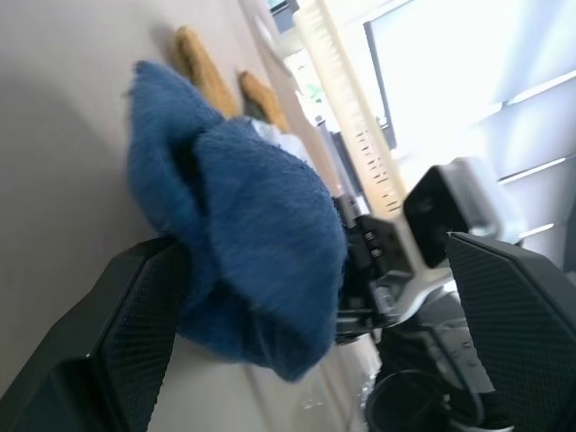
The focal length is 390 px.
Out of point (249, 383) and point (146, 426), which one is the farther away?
point (249, 383)
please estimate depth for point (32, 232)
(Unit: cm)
9.2
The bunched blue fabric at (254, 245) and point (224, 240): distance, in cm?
0.7
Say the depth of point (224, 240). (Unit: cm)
8.8
